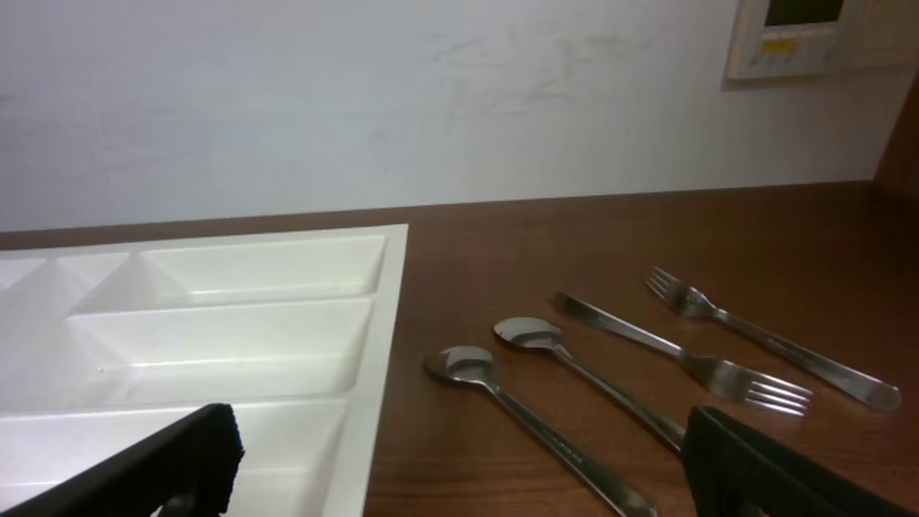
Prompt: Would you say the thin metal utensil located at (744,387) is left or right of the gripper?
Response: Right, as far as I can tell.

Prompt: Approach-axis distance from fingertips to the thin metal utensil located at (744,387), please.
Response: 7.1 inches in the pointing direction.

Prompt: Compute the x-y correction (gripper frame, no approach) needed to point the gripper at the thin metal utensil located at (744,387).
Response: Move the gripper 7.7 inches right and 5.5 inches down.

